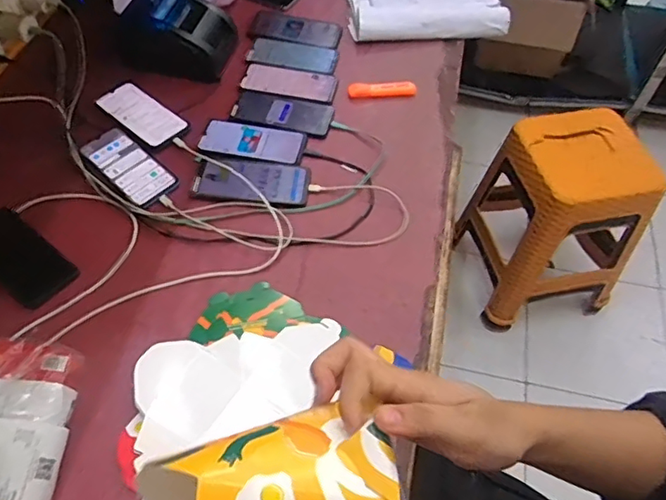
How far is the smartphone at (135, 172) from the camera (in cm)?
83.5
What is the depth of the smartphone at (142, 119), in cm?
90.4
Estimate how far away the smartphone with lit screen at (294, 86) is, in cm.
96.5
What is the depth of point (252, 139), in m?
0.873
